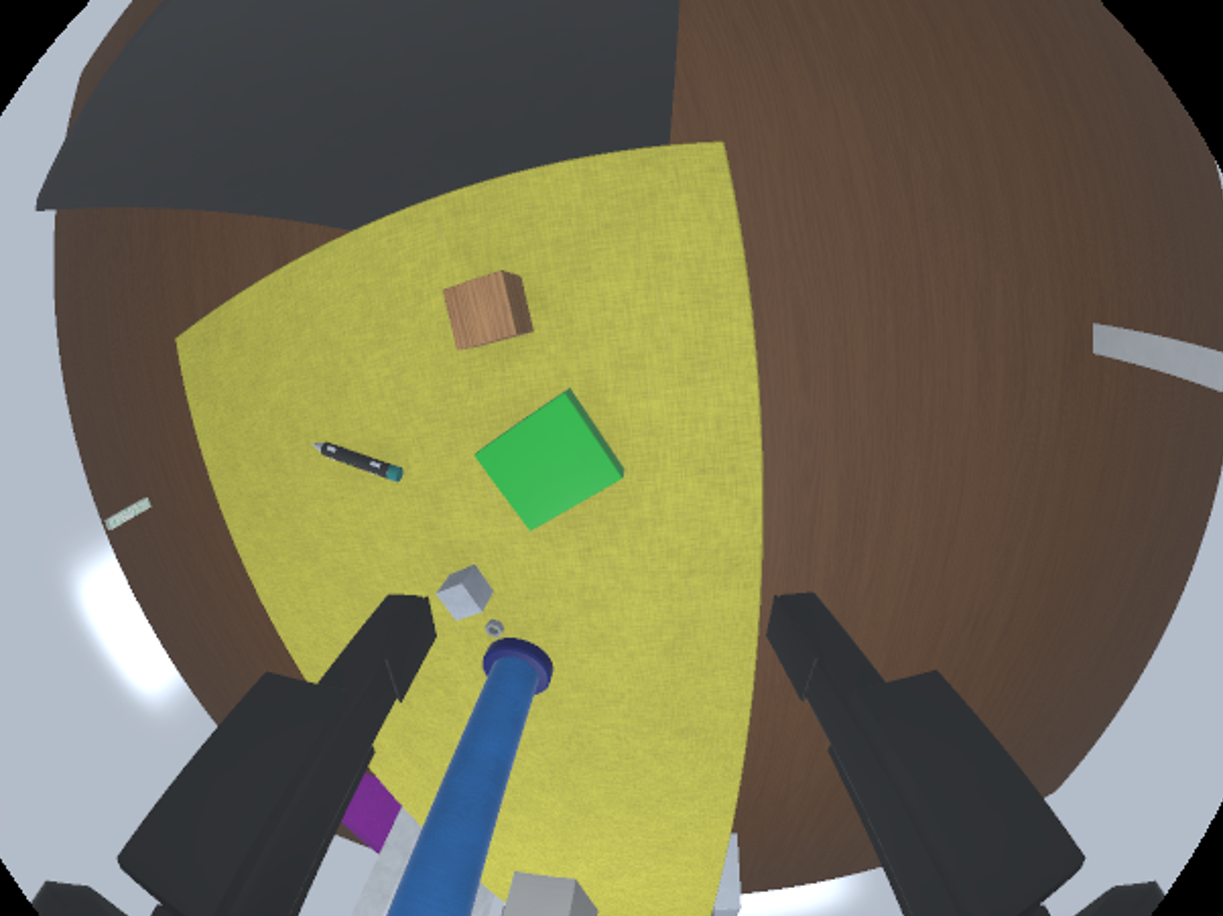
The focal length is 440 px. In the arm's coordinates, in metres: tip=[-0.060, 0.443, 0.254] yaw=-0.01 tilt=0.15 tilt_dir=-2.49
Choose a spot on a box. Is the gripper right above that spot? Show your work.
Box: at (551, 462)
Spot straight below the gripper: (639, 404)
Offset right in the image: about -0.077 m
Offset up in the image: about -0.049 m
Image right, in the arm's axes = (cos(yaw), sin(yaw)) = (cos(-0.01), sin(-0.01)) = (1.000, -0.010)
Image up, in the arm's axes = (-sin(yaw), cos(yaw)) = (0.010, 1.000)
Move = offset right * image right + offset up * image up = -0.077 * (1.000, -0.010) + (-0.049) * (0.010, 1.000) = (-0.077, -0.048) m
New position = tip + move = (-0.060, 0.443) + (-0.077, -0.048) = (-0.137, 0.395) m
Distance to move = sqrt((-0.077)^2 + (-0.048)^2) = 0.091 m
Lined up (within 0.02 m)? 0.091 >= 0.02, so no
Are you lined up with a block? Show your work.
Block: at (488, 309)
Spot straight below the gripper: (639, 404)
Offset right in the image: about -0.117 m
Offset up in the image: about 0.088 m
Image right, in the arm's axes = (cos(yaw), sin(yaw)) = (cos(-0.01), sin(-0.01)) = (1.000, -0.010)
Image up, in the arm's axes = (-sin(yaw), cos(yaw)) = (0.010, 1.000)
Move = offset right * image right + offset up * image up = -0.117 * (1.000, -0.010) + 0.088 * (0.010, 1.000) = (-0.116, 0.089) m
New position = tip + move = (-0.060, 0.443) + (-0.116, 0.089) = (-0.176, 0.532) m
Distance to move = sqrt((-0.116)^2 + 0.089^2) = 0.146 m
Lined up (within 0.02 m)? 0.146 >= 0.02, so no
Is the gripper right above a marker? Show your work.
Marker: at (360, 462)
Spot straight below the gripper: (639, 404)
Offset right in the image: about -0.295 m
Offset up in the image: about -0.056 m
Image right, in the arm's axes = (cos(yaw), sin(yaw)) = (cos(-0.01), sin(-0.01)) = (1.000, -0.010)
Image up, in the arm's axes = (-sin(yaw), cos(yaw)) = (0.010, 1.000)
Move = offset right * image right + offset up * image up = -0.295 * (1.000, -0.010) + (-0.056) * (0.010, 1.000) = (-0.296, -0.053) m
New position = tip + move = (-0.060, 0.443) + (-0.296, -0.053) = (-0.356, 0.390) m
Distance to move = sqrt((-0.296)^2 + (-0.053)^2) = 0.301 m
Lined up (within 0.02 m)? 0.301 >= 0.02, so no
